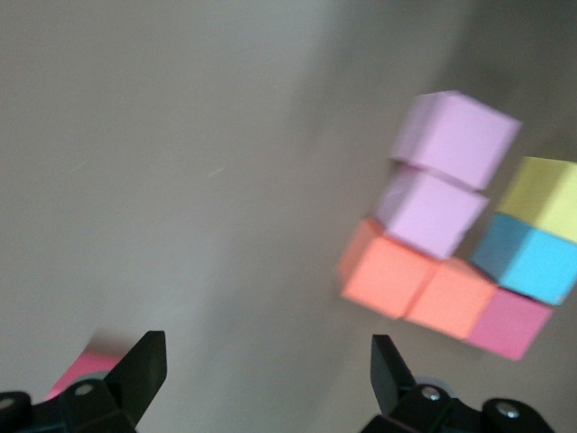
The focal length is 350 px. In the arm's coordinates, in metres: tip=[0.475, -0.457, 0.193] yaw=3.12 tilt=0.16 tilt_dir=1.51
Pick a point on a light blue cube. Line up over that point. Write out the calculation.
Light blue cube: pixel (529, 262)
Where the gripper would land: (282, 234)
Error right in the image: about 0.219 m
Error up in the image: about -0.012 m
Image right, in the arm's axes = (cos(yaw), sin(yaw)) = (cos(3.12), sin(3.12)) = (-1.000, 0.022)
Image up, in the arm's axes = (-sin(yaw), cos(yaw)) = (-0.022, -1.000)
Move = error right * image right + error up * image up = 0.219 * (-1.000, 0.022) + (-0.012) * (-0.022, -1.000) = (-0.219, 0.017) m
Target = tip + move = (0.475, -0.457) + (-0.219, 0.017) = (0.256, -0.440) m
Distance to move = sqrt((-0.219)^2 + 0.017^2) = 0.220 m
Lined up to begin with (within 0.02 m)? 0.220 >= 0.02, so no
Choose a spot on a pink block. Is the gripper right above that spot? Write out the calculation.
Pink block: pixel (514, 317)
Where the gripper would land: (282, 234)
Error right in the image: about 0.214 m
Error up in the image: about -0.067 m
Image right, in the arm's axes = (cos(yaw), sin(yaw)) = (cos(3.12), sin(3.12)) = (-1.000, 0.022)
Image up, in the arm's axes = (-sin(yaw), cos(yaw)) = (-0.022, -1.000)
Move = error right * image right + error up * image up = 0.214 * (-1.000, 0.022) + (-0.067) * (-0.022, -1.000) = (-0.213, 0.072) m
Target = tip + move = (0.475, -0.457) + (-0.213, 0.072) = (0.262, -0.385) m
Distance to move = sqrt((-0.213)^2 + 0.072^2) = 0.225 m
Lined up (within 0.02 m)? 0.225 >= 0.02, so no
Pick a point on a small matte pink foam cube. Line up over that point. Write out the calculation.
Small matte pink foam cube: pixel (453, 135)
Where the gripper would land: (282, 234)
Error right in the image: about 0.140 m
Error up in the image: about 0.096 m
Image right, in the arm's axes = (cos(yaw), sin(yaw)) = (cos(3.12), sin(3.12)) = (-1.000, 0.022)
Image up, in the arm's axes = (-sin(yaw), cos(yaw)) = (-0.022, -1.000)
Move = error right * image right + error up * image up = 0.140 * (-1.000, 0.022) + 0.096 * (-0.022, -1.000) = (-0.142, -0.093) m
Target = tip + move = (0.475, -0.457) + (-0.142, -0.093) = (0.333, -0.550) m
Distance to move = sqrt((-0.142)^2 + (-0.093)^2) = 0.170 m
Lined up to begin with (within 0.02 m)? 0.170 >= 0.02, so no
